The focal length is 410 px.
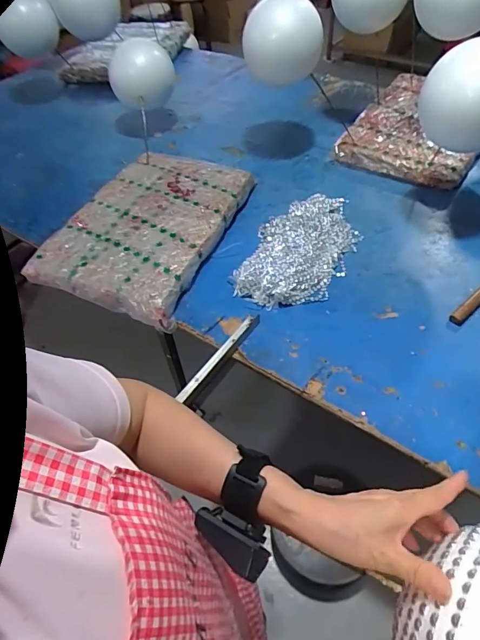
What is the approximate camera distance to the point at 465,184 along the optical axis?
3.708 ft

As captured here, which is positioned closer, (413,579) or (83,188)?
(413,579)

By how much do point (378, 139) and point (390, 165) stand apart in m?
0.13

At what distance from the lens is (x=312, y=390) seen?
0.75m

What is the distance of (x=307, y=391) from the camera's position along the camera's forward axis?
0.75m

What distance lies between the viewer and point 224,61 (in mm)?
2003

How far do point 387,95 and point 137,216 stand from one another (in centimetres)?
97.6

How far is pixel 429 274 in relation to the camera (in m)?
0.93

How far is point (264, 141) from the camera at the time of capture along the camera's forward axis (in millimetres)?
1420

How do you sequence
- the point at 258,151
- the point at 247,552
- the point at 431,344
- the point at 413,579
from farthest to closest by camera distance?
the point at 258,151
the point at 431,344
the point at 247,552
the point at 413,579

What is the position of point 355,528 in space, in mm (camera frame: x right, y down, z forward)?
(89, 159, 317)

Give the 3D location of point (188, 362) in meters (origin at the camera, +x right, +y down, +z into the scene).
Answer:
(-0.162, 0.135, 1.300)

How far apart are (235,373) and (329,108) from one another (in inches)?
38.96

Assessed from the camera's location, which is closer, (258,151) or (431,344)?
(431,344)

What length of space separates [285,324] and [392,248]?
35.4 centimetres

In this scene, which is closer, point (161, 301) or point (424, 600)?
point (424, 600)

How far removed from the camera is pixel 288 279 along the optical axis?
35.33 inches

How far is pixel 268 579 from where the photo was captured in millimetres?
1209

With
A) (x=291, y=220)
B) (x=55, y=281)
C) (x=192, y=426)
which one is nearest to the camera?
(x=192, y=426)

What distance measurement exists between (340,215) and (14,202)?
99.9 cm

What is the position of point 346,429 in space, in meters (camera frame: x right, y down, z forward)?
(0.342, 0.353, 1.334)

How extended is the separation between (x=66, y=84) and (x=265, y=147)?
131.9 centimetres

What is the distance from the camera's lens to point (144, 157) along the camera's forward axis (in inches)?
50.76
